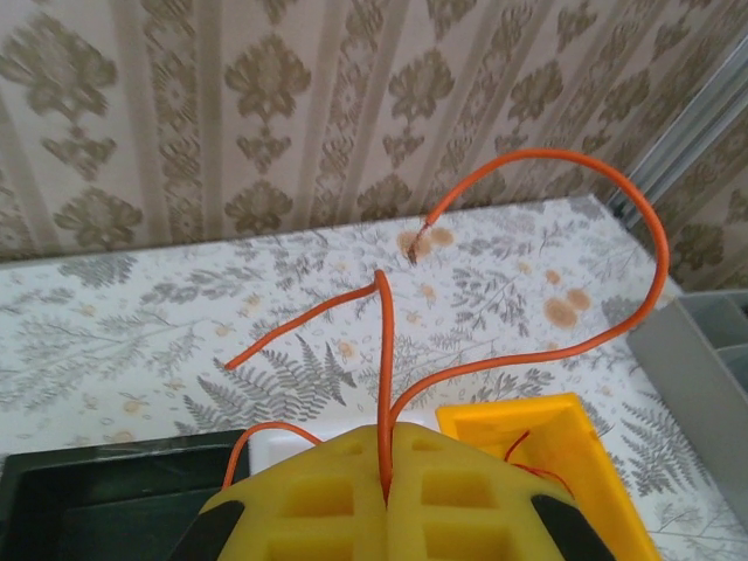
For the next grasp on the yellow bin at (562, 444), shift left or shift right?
right
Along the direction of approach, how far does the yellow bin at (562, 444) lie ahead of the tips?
18.6 centimeters
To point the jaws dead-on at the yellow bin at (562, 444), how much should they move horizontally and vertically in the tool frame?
13.8 centimeters to the right, 19.0 centimeters down
